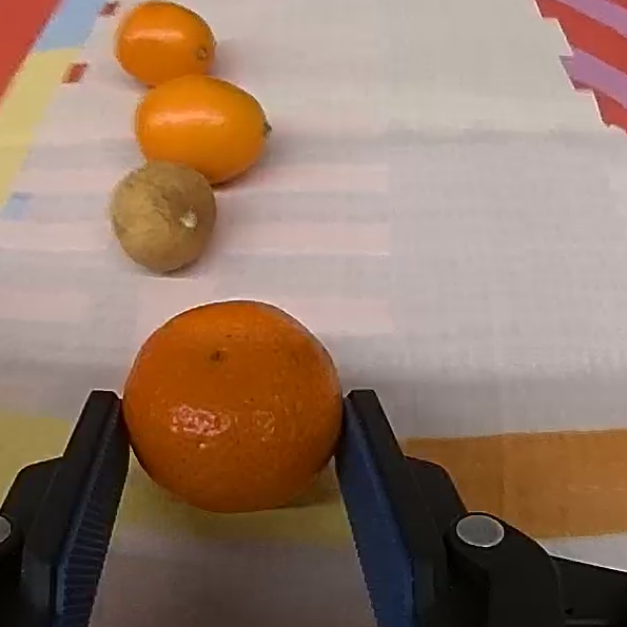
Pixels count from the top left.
Q1. If this photo were flipped left-to-right, on which side would the patchwork cloth at [592, 190] appear, left or right?
A1. left

Q2. In a camera coordinate system whose z axis points into the scene, would the small tan fruit at [165, 204] sit at a lower z than the orange at [230, 394]?
A2. no

Q3. Would an on-camera flash light the orange at [230, 394] more strongly than the small tan fruit at [165, 204]?
A3. yes

